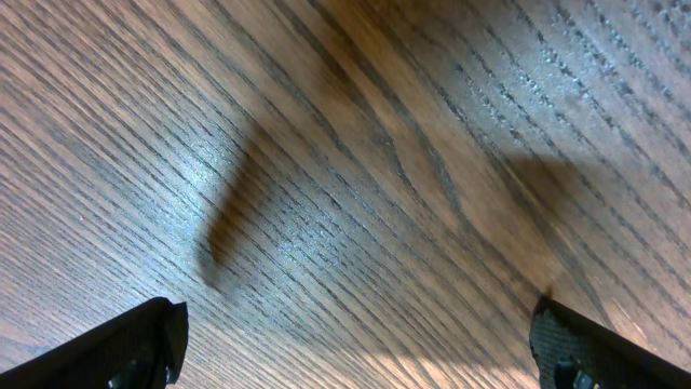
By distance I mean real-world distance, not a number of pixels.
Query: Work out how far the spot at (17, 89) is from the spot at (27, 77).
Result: ~0.005 metres
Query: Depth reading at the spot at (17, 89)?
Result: ~0.085 metres
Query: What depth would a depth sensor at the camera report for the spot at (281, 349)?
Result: ~0.117 metres
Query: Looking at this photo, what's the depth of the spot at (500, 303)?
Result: ~0.097 metres
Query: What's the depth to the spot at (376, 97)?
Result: ~0.076 metres
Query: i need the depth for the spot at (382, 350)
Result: ~0.112 metres
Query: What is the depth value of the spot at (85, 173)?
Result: ~0.094 metres
